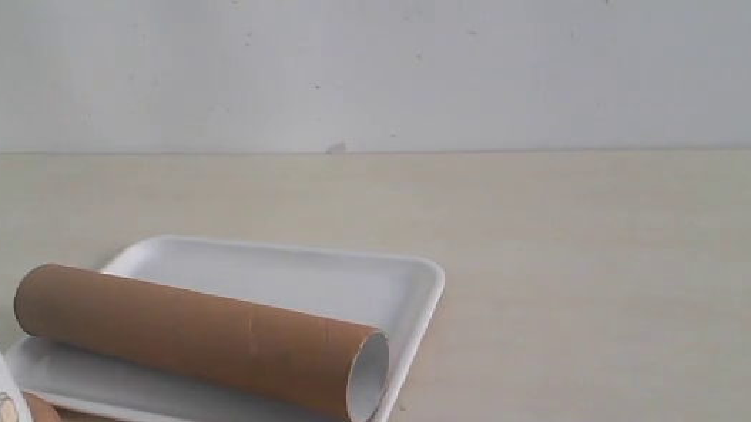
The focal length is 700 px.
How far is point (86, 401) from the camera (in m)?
0.438
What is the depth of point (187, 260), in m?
0.565
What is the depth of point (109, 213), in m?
0.675
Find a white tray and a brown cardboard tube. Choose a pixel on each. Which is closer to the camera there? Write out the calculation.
White tray: pixel (392, 292), depth ≈ 48.9 cm
Brown cardboard tube: pixel (322, 364), depth ≈ 35.5 cm
Compare the depths: 35.5 < 48.9
Closer to the camera: brown cardboard tube
